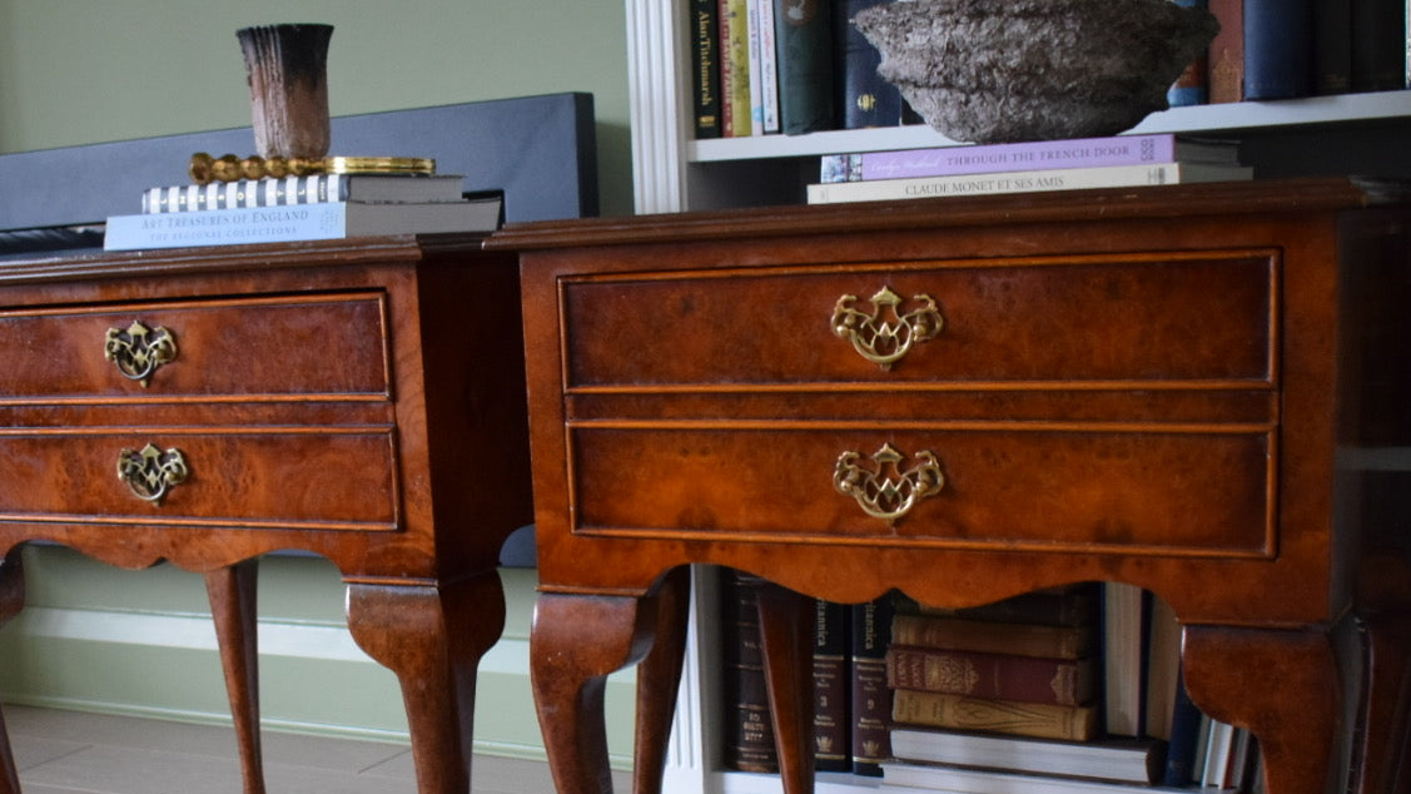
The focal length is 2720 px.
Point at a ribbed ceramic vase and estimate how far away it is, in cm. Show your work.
Location: (288, 88)
Endpoints: (281, 25), (296, 157)
Apparent size = sqrt((296 - 281)^2 + (157 - 25)^2) = 133 px
Physical size ≈ 10.4 cm
Depth = focal length * physical size / apparent size = 2720 * 10.4 / 133 = 212.7 cm
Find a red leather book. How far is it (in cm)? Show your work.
Location: (994, 674)
Endpoints: (889, 665), (1097, 684)
Apparent size = sqrt((1097 - 889)^2 + (684 - 665)^2) = 209 px
Physical size ≈ 18.1 cm
Depth = focal length * physical size / apparent size = 2720 * 18.1 / 209 = 235.6 cm
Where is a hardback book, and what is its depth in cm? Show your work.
Location: (1021, 183)
Endpoints: (805, 192), (1251, 170)
Apparent size = sqrt((1251 - 805)^2 + (192 - 170)^2) = 447 px
Physical size ≈ 30.7 cm
Depth = focal length * physical size / apparent size = 2720 * 30.7 / 447 = 186.8 cm
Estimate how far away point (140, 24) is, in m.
3.010
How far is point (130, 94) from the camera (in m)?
3.034
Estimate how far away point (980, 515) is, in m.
1.851
